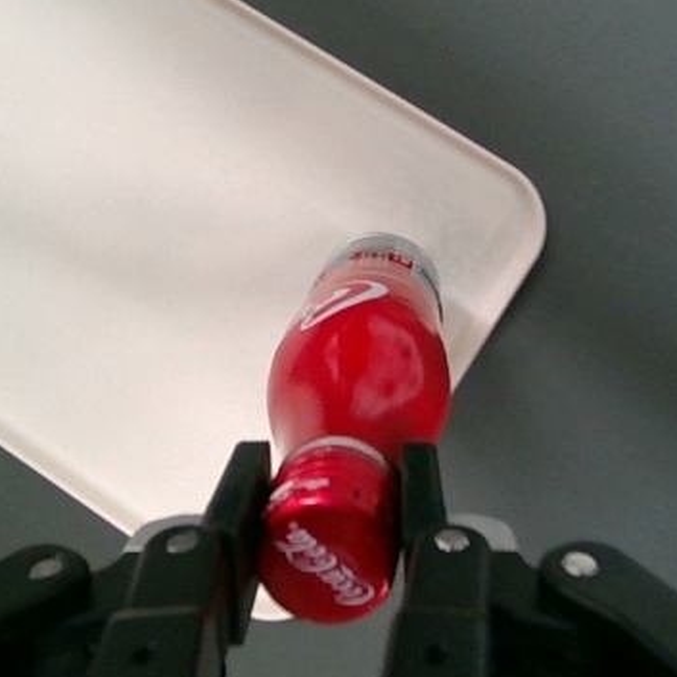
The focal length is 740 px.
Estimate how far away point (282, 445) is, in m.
0.175
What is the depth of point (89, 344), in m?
0.398
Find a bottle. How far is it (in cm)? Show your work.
Location: (359, 384)
Edges: (270, 424), (439, 433)
Span in pixels = sqrt((439 - 270)**2 + (433 - 424)**2) = 169 px
True span ~ 4.2 cm
Distance = focal length * true span / span in pixels = 740 * 4.2 / 169 = 18.4 cm
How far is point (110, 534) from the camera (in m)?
0.393
